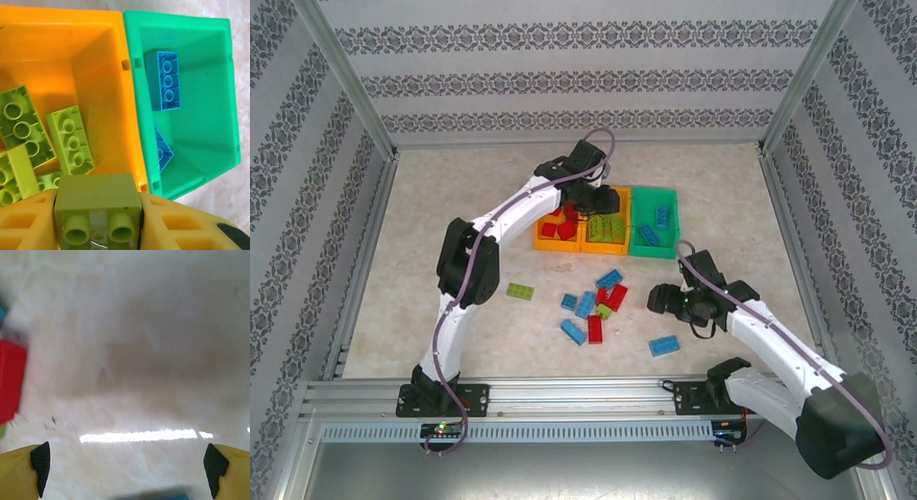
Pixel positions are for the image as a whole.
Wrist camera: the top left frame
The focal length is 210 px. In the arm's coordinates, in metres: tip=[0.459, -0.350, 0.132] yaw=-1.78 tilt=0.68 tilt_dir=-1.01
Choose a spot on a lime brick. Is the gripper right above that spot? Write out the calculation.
Lime brick: at (96, 193)
Where the gripper would land: (99, 201)
Gap right in the picture ≈ -0.009 m
Gap up in the picture ≈ 0.008 m
Picture right, in the arm's axes = (cos(yaw), sin(yaw)) = (cos(-1.78), sin(-1.78)) = (-0.208, -0.978)
Picture up, in the arm's axes = (-sin(yaw), cos(yaw)) = (0.978, -0.208)
Move = gap right · picture right + gap up · picture up = -0.009 · (-0.208, -0.978) + 0.008 · (0.978, -0.208) = (0.010, 0.007) m
New position = tip + move = (0.459, -0.350) + (0.010, 0.007) = (0.469, -0.343) m
Distance to move = √(0.010² + 0.007²) = 0.012 m
Lined up (within 0.02 m)? 0.012 < 0.02, so yes
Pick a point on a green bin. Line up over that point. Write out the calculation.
Green bin: at (205, 151)
Where the gripper would land: (99, 201)
Gap right in the picture ≈ 0.172 m
Gap up in the picture ≈ 0.006 m
Picture right, in the arm's axes = (cos(yaw), sin(yaw)) = (cos(-1.78), sin(-1.78)) = (-0.208, -0.978)
Picture up, in the arm's axes = (-sin(yaw), cos(yaw)) = (0.978, -0.208)
Move = gap right · picture right + gap up · picture up = 0.172 · (-0.208, -0.978) + 0.006 · (0.978, -0.208) = (-0.030, -0.169) m
New position = tip + move = (0.459, -0.350) + (-0.030, -0.169) = (0.429, -0.519) m
Distance to move = √((-0.030)² + (-0.169)²) = 0.172 m
Lined up before moving (within 0.02 m)? 0.172 ≥ 0.02, so no
